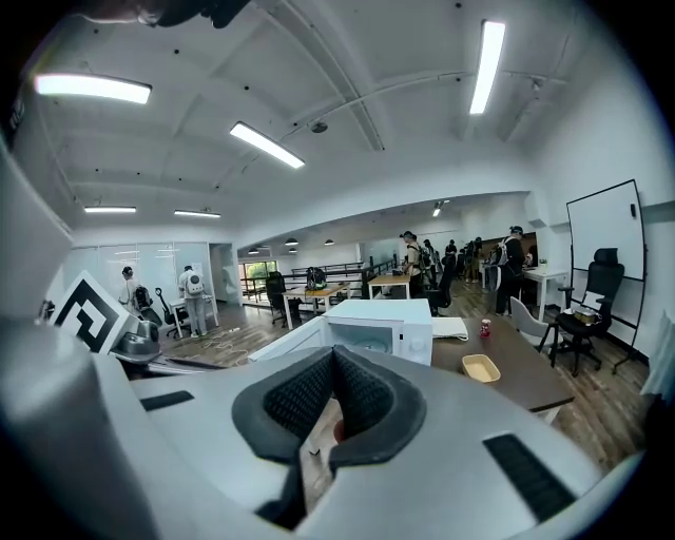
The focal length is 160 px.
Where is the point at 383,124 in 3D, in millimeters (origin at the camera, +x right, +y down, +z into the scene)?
(812, -2413, 2107)

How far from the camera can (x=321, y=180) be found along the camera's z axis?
340.6cm

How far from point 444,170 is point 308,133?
2.54 m

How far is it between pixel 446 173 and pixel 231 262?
640.8 centimetres

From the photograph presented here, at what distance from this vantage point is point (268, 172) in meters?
3.35

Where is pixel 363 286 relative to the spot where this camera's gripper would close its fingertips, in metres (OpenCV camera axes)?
(0.590, 0.358, 3.183)

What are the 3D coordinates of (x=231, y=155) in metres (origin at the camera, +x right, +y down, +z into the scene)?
(-2.101, -2.251, 2.479)

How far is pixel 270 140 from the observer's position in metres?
1.58

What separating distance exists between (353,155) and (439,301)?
3.29 metres

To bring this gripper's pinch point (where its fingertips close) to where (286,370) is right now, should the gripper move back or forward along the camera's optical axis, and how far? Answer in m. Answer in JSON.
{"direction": "back", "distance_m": 0.037}

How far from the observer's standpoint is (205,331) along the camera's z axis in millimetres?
2716

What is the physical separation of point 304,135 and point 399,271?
3.32 metres

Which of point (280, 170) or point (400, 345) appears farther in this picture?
point (280, 170)

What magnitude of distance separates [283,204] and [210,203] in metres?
2.52

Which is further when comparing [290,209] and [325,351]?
[290,209]

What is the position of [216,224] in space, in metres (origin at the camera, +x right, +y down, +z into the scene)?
(-3.860, -1.389, 4.374)

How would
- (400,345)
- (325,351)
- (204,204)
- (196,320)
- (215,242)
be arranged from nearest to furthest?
1. (325,351)
2. (400,345)
3. (196,320)
4. (204,204)
5. (215,242)

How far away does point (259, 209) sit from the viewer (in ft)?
14.46

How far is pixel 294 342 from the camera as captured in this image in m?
0.51

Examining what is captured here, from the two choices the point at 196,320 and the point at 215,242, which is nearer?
the point at 196,320

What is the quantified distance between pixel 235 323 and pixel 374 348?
3.94m

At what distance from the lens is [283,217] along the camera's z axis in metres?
4.02

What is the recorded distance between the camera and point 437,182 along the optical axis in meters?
2.39

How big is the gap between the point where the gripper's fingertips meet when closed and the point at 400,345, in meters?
0.55

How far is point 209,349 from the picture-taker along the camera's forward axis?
7.079 feet

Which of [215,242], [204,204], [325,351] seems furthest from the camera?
[215,242]

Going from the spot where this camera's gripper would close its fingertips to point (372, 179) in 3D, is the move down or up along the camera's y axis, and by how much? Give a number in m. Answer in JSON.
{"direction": "up", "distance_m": 1.803}
